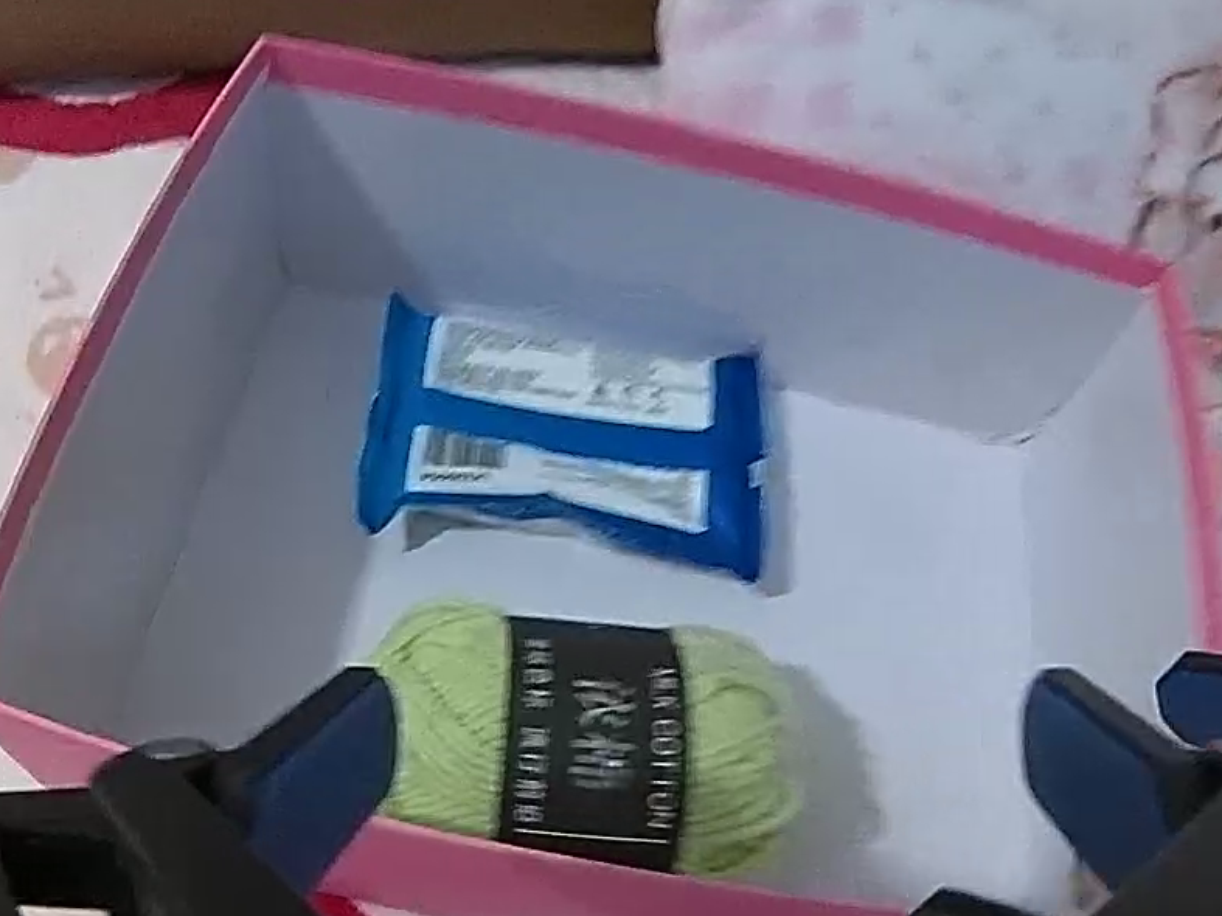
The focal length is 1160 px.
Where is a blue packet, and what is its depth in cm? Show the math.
Position in the image: (491, 419)
Endpoints: (369, 411), (764, 463)
Apparent size = sqrt((764 - 369)^2 + (463 - 411)^2) = 398 px
True size: about 12.3 cm
Distance = focal length * true size / apparent size = 1160 * 12.3 / 398 = 35.8 cm
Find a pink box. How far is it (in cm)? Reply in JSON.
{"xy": [991, 447], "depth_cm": 41.6}
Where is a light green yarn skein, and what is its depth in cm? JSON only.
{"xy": [447, 659], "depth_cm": 25.9}
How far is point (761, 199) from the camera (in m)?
0.335
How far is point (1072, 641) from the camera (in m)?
0.346
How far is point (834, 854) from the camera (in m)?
0.322
